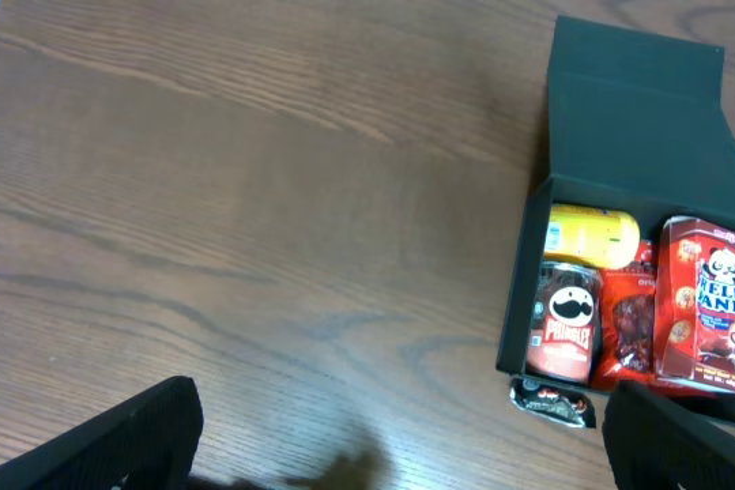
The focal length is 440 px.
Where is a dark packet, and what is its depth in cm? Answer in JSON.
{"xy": [561, 406], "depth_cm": 42.0}
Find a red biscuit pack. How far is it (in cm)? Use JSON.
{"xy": [700, 358], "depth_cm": 36.1}
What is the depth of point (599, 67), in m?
0.513
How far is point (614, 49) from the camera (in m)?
0.518
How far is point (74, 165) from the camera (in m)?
0.494
